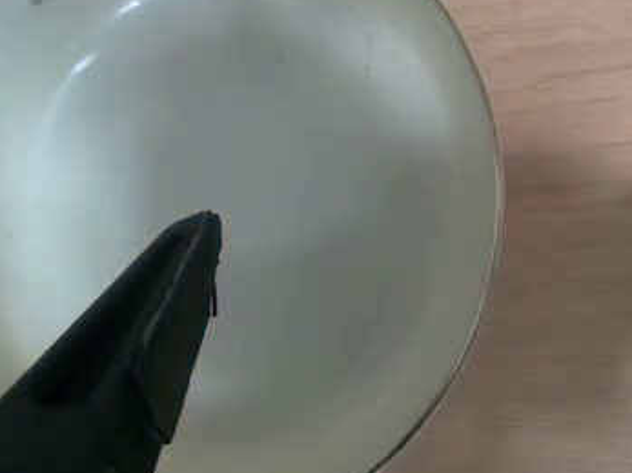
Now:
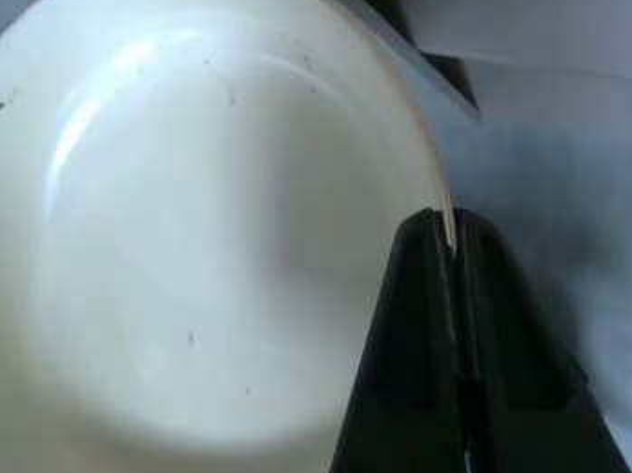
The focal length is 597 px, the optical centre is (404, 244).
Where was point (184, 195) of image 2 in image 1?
out of view
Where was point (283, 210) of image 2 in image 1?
out of view
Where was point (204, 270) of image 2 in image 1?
out of view
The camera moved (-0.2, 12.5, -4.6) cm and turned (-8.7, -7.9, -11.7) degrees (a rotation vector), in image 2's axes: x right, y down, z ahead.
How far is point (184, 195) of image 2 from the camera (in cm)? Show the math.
Same point in image 1: out of view, so can't triangulate
Depth by eye ≈ 18.9 cm
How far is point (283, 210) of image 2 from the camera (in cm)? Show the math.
Same point in image 1: out of view, so can't triangulate
Depth by eye ≈ 18.1 cm
